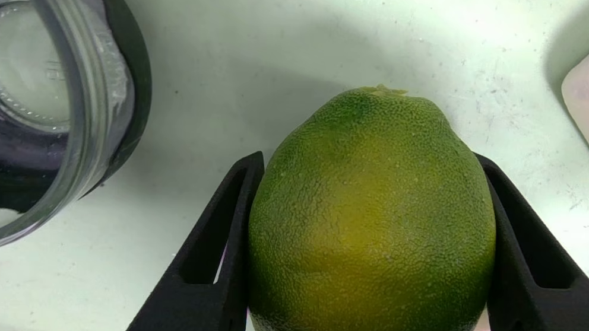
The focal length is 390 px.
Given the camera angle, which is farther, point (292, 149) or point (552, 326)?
point (292, 149)

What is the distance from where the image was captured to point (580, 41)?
11.8 centimetres

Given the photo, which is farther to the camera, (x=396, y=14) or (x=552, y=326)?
(x=396, y=14)

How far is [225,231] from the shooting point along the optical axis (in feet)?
0.333

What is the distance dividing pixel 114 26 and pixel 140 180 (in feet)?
0.197

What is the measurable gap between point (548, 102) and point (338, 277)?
3.91 inches

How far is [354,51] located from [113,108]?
0.072 metres

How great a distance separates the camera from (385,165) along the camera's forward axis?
0.269 ft

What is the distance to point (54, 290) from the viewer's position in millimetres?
153

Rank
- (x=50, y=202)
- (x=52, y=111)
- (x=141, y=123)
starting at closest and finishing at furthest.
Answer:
1. (x=50, y=202)
2. (x=141, y=123)
3. (x=52, y=111)

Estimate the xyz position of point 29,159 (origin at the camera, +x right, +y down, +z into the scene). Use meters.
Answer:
(-0.077, -0.001, 0.119)

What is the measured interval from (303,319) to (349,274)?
0.59 inches

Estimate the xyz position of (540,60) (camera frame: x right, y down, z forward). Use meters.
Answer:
(0.080, -0.034, 0.120)

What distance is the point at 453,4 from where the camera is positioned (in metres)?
0.117

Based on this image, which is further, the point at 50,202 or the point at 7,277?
the point at 7,277

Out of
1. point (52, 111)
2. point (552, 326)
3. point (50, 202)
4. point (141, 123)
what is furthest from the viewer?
point (52, 111)

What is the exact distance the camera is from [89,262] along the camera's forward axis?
14.8 centimetres

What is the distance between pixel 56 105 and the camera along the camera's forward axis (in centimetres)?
13.1

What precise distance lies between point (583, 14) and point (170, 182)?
146 mm

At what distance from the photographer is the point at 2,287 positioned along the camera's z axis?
15.3cm

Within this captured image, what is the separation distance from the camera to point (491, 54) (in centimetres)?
12.0

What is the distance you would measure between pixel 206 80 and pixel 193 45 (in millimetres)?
11

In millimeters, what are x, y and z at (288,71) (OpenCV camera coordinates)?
(-2, -30, 125)
